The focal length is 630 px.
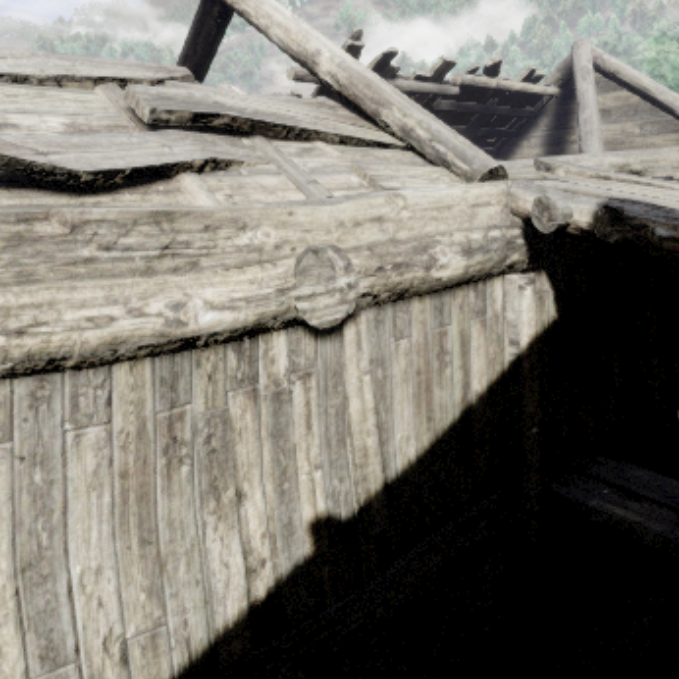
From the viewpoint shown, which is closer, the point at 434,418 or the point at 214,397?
the point at 214,397

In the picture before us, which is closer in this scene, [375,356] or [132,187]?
[132,187]

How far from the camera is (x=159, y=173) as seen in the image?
162 inches

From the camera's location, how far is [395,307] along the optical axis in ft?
16.2

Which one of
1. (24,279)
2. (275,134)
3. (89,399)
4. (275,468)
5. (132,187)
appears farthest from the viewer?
(275,134)

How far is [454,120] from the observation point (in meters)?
14.0

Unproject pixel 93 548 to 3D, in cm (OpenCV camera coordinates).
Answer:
(-133, 112, 368)

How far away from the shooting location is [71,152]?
12.2 ft

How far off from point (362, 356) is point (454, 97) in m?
9.78

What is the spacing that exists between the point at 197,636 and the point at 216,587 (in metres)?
0.33

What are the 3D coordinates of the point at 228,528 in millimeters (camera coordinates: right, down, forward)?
(-671, 1153, 4085)

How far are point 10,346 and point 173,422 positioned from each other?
102cm

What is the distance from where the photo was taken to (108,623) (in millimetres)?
3768

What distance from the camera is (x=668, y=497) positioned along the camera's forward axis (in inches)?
229

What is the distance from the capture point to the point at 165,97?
4671 mm

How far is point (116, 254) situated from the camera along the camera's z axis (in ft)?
11.6

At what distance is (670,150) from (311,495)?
6.95m

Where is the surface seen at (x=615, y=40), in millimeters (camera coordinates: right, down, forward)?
(31630, -34381, 66967)

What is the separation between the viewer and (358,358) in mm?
4686

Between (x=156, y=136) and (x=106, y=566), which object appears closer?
(x=106, y=566)

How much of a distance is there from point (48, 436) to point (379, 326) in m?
2.36

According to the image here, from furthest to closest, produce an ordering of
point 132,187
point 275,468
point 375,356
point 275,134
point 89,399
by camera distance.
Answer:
point 275,134 > point 375,356 > point 275,468 > point 132,187 > point 89,399

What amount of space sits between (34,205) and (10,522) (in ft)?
5.49
